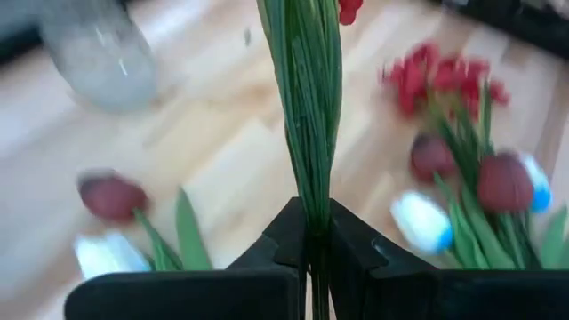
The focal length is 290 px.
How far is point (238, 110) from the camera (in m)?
0.283
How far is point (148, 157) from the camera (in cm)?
24.8
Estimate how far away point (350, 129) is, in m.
0.283
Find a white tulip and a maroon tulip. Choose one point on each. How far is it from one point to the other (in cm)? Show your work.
White tulip: at (108, 254), depth ≈ 17.2 cm
Maroon tulip: at (113, 196), depth ≈ 20.1 cm
Difference in the image plane ≈ 3.5 cm
Depth difference = 20.1 - 17.2 = 2.9 cm
Total distance = √(difference in the image plane² + depth difference²) = √(3.5² + 2.9²) = 4.5 cm
